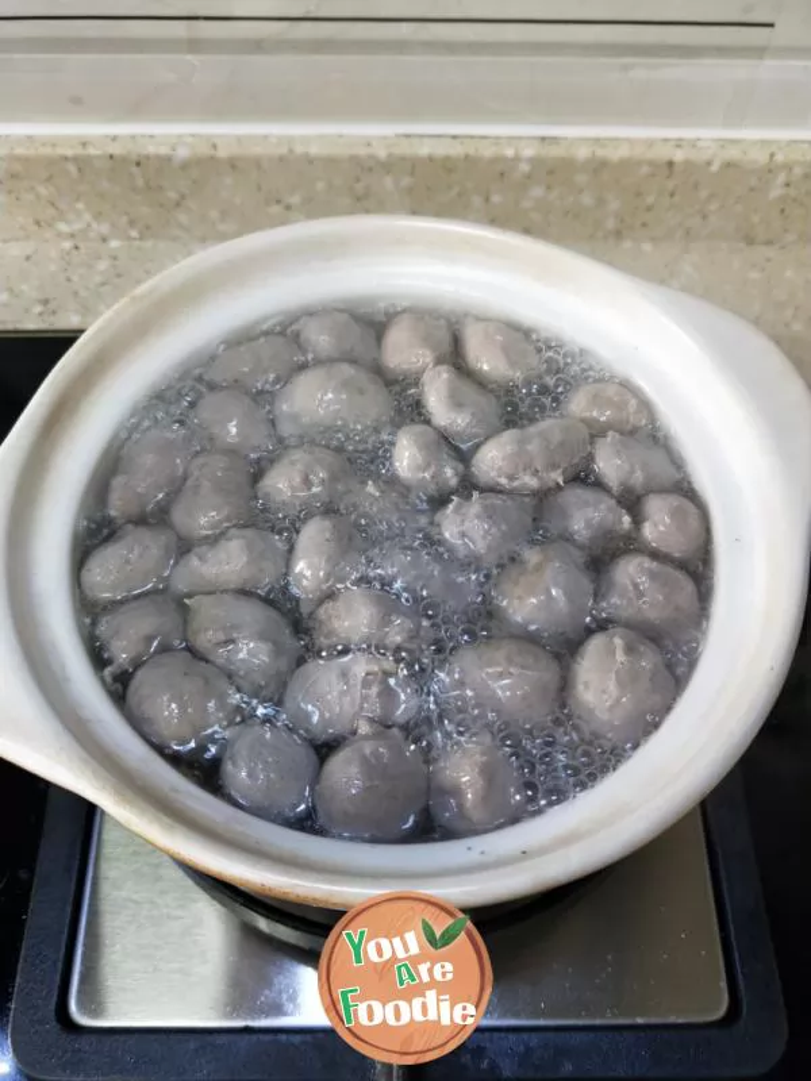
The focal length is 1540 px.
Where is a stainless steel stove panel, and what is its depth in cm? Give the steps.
Position in the image: (275, 985)
Edge pixels: (75, 953), (718, 947)
Size in pixels = sqrt((718 - 75)**2 + (953 - 947)**2) = 643 px
Physical size ~ 21.0 cm
Distance from the camera = focal length * physical size / size in pixels = 1540 * 21.0 / 643 = 50.3 cm
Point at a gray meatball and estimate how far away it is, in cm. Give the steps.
Position in the image: (349, 696)
Edge pixels: (284, 704), (418, 688)
Size in pixels = sqrt((418 - 284)**2 + (704 - 688)**2) = 135 px
Physical size ~ 4.2 cm
Distance from the camera = focal length * physical size / size in pixels = 1540 * 4.2 / 135 = 47.9 cm
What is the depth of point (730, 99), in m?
0.624
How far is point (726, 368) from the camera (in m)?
0.519
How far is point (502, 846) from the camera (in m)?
0.442
